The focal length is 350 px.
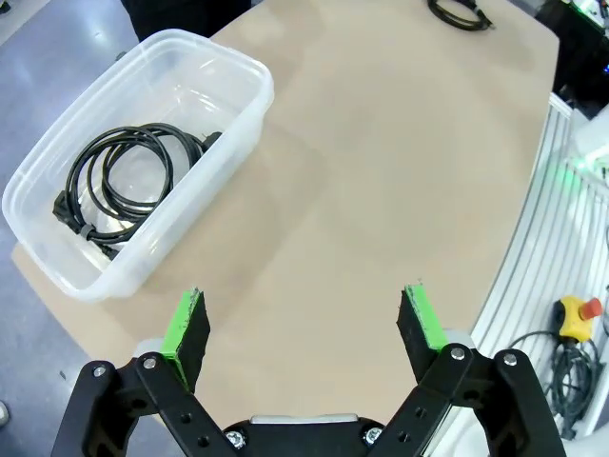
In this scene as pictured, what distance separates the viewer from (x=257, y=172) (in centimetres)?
45.4

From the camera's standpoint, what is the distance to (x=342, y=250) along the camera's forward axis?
1.401 ft

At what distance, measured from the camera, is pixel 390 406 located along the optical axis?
0.369m

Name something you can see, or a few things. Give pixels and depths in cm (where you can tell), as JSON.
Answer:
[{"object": "clear rectangular plastic tub", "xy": [191, 219]}, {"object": "round coil", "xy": [125, 182], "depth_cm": 42.6}]

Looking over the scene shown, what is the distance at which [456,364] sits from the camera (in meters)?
0.092

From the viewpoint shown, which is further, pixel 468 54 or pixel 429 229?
pixel 468 54

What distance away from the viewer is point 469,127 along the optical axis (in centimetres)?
50.7

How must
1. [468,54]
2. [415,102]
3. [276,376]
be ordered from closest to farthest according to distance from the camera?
1. [276,376]
2. [415,102]
3. [468,54]

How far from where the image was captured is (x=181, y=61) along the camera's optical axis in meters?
0.425

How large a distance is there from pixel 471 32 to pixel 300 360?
72.5 centimetres

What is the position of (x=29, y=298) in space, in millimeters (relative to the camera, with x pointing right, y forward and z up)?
(-1269, 1212, -297)

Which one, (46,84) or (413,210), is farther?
(46,84)

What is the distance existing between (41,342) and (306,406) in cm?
143.6

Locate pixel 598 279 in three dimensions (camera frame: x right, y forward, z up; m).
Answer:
(0.695, 0.596, -0.107)

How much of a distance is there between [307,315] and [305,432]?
12.90 inches

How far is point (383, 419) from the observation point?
364 mm

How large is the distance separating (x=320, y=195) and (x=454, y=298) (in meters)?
0.222

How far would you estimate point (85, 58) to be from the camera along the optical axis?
1.665m
